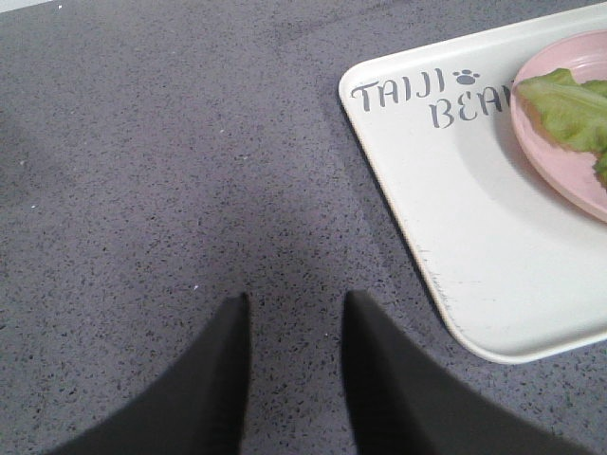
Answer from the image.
Input: Depth-wise, which is further back, the spot at (523,68) or the spot at (217,38)?
Output: The spot at (217,38), I'd say.
Input: Depth-wise, which is further back, the spot at (293,110) or the spot at (101,248)?
Output: The spot at (293,110), I'd say.
Input: Depth-wise, which is further back, the spot at (19,172) or the spot at (584,353)?
Output: The spot at (19,172), I'd say.
Input: What's the distance to the spot at (289,263) from the camera position?
Output: 30.8 cm or so.
Input: Give an estimate of the distance between the spot at (523,68) and the spot at (584,353).
Output: The distance is about 21.1 cm.
